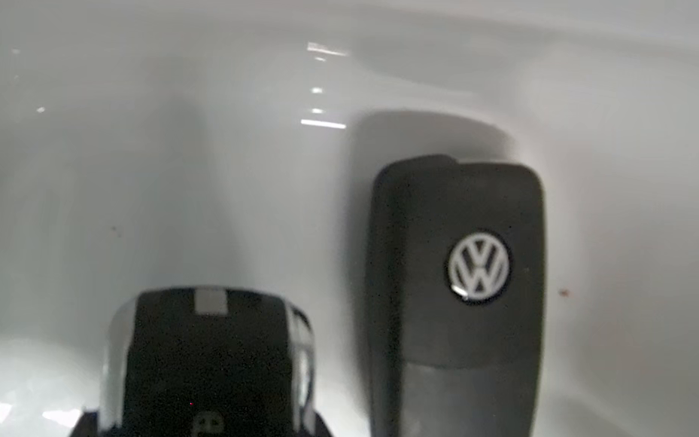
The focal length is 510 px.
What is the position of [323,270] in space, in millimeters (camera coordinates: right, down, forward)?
(-7, 11, 121)

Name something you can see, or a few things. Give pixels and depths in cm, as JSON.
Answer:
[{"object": "small black plastic car key", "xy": [209, 377], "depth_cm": 7.4}]

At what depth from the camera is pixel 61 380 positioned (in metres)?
0.109

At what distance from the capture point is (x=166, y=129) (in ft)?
0.338

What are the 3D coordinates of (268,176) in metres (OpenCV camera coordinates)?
(-0.018, -0.009, 0.111)

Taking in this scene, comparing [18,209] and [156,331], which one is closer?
[156,331]

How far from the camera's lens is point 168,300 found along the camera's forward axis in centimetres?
7.9

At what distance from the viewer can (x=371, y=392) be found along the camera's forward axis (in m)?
0.118

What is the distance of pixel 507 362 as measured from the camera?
0.119 metres

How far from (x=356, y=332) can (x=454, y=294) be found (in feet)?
0.089

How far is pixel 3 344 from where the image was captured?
0.339 ft

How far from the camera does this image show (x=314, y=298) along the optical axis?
123 millimetres

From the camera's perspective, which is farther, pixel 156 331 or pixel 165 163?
pixel 165 163

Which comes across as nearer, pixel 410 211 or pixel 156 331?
pixel 156 331

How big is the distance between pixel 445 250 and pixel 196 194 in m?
0.052

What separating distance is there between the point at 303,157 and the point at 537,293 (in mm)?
53

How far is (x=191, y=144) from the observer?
0.345 ft
